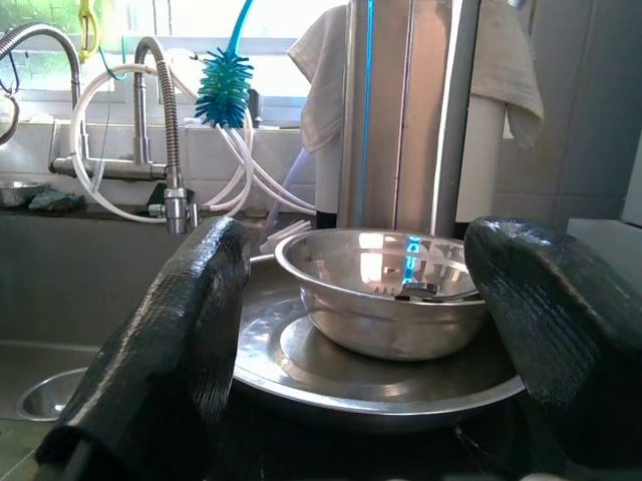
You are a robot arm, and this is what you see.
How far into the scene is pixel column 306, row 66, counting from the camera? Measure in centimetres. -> The depth is 45.5 centimetres.
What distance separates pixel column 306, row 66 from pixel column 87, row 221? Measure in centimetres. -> It comes to 38.4 centimetres.
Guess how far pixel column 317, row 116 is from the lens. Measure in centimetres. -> I'd say 43.3 centimetres.
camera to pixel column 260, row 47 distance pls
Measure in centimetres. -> It's 59.2 centimetres away.
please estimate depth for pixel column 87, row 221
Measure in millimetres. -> It's roughly 571 millimetres from the lens.
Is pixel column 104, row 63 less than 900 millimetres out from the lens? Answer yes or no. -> Yes.
